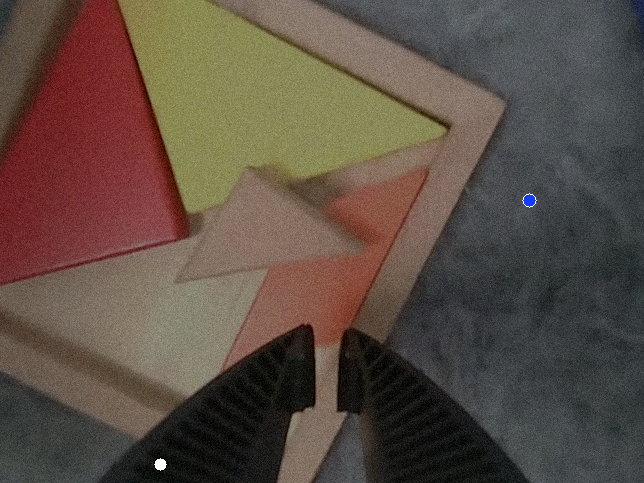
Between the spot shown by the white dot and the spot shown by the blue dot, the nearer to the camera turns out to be the spot shown by the white dot.
